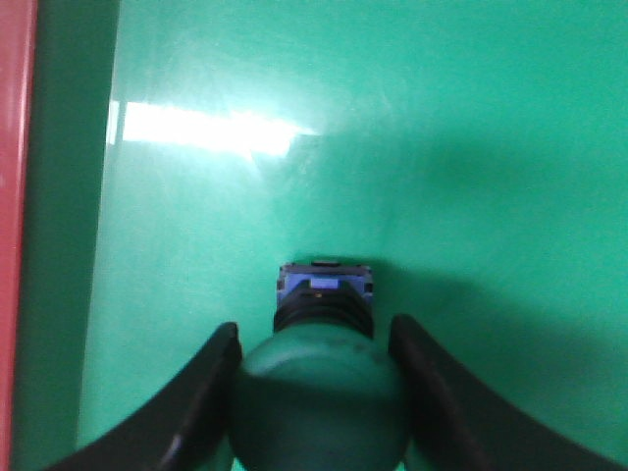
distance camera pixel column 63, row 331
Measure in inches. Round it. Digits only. 7
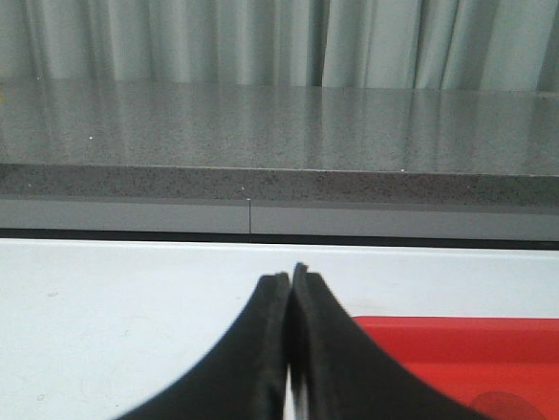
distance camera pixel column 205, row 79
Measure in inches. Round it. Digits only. 45
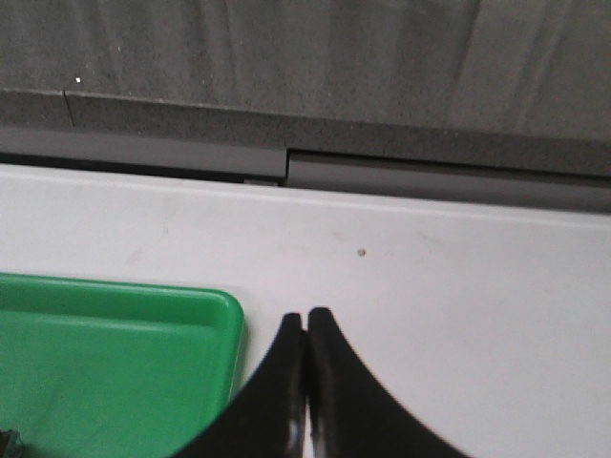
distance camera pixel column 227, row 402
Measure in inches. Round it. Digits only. 13
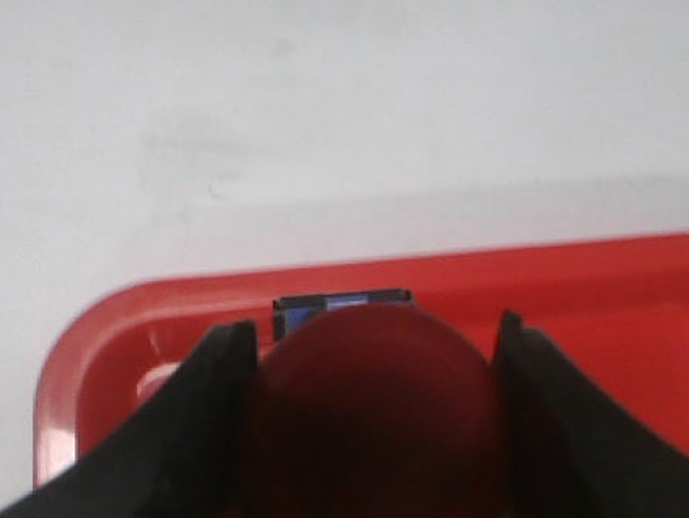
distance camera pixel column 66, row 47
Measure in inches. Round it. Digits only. 11
